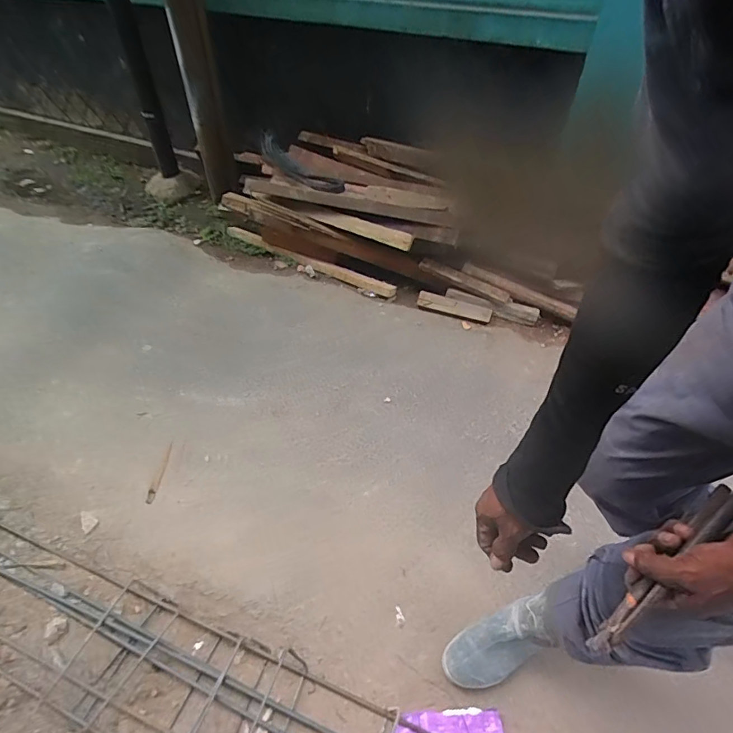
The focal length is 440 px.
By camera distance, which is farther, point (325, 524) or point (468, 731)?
point (325, 524)

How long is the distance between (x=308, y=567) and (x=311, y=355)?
662mm

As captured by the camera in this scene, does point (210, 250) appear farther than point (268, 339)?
Yes

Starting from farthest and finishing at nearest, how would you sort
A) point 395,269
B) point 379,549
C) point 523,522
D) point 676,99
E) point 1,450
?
point 395,269, point 1,450, point 379,549, point 523,522, point 676,99

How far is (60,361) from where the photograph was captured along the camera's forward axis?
133.8 centimetres

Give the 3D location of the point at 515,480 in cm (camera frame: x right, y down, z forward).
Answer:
(15.9, 12.1, 46.8)

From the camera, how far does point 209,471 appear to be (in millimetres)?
1146

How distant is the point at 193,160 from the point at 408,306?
143.7cm

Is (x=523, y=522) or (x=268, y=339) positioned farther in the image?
(x=268, y=339)

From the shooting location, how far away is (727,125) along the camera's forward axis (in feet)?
0.81

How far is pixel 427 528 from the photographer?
1.05m

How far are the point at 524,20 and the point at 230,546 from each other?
1.66 metres

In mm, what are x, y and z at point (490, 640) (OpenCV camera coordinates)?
(235, 519, 832)

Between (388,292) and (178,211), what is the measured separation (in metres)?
1.13

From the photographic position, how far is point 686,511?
62.8cm

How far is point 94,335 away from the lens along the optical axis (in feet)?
4.75

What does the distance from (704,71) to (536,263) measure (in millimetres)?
1365

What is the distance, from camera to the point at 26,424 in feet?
4.00

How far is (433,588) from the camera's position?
966mm

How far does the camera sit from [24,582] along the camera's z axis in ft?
3.08

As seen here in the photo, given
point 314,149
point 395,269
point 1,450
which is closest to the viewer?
point 1,450

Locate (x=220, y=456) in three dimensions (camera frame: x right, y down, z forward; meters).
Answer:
(-0.390, 0.240, 1.177)

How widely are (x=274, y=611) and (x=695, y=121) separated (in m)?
1.02
